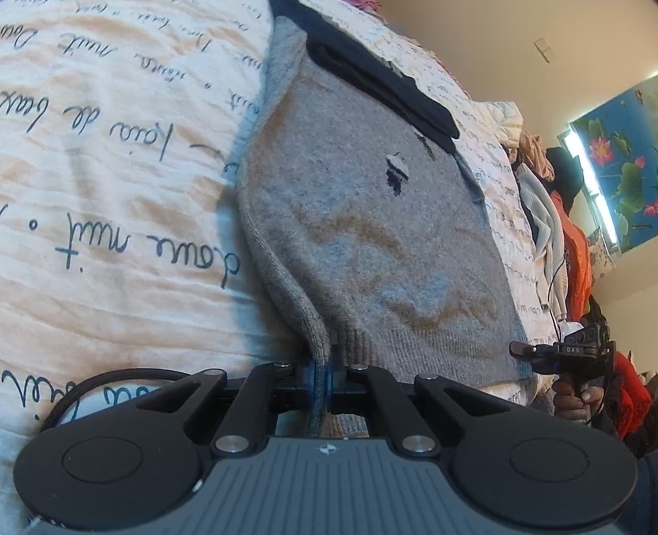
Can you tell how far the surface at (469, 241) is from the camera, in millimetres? 378
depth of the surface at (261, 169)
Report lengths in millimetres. 178
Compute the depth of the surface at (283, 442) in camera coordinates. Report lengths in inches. 2.3
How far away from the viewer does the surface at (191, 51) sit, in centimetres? 17.9
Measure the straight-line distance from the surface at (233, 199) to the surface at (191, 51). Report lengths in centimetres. 13.5
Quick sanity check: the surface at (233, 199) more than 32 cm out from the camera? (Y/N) N
